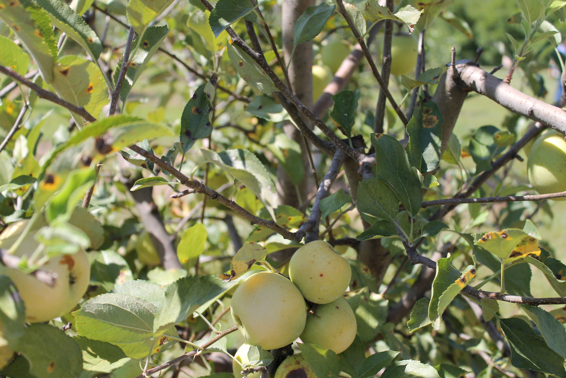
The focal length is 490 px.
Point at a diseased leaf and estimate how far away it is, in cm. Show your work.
Location: (396, 171)
Endpoints: (377, 133), (417, 212)
Apparent size = √((417 − 377)² + (212 − 133)²) = 89 px
Physical size ≈ 8.2 cm
Depth = focal length × physical size / apparent size = 490 × 8.2 / 89 = 45.1 cm
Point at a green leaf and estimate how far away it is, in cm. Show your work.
Location: (121, 323)
Endpoints: (75, 311), (173, 342)
Apparent size = √((173 − 75)² + (342 − 311)²) = 103 px
Physical size ≈ 8.3 cm
Depth = focal length × physical size / apparent size = 490 × 8.3 / 103 = 39.5 cm
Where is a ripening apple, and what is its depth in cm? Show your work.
Location: (268, 310)
Endpoints: (246, 279), (292, 342)
Apparent size = √((292 − 246)² + (342 − 279)²) = 78 px
Physical size ≈ 6.5 cm
Depth = focal length × physical size / apparent size = 490 × 6.5 / 78 = 40.8 cm
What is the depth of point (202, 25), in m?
0.59
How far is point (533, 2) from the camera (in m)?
0.48
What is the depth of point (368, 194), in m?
0.45
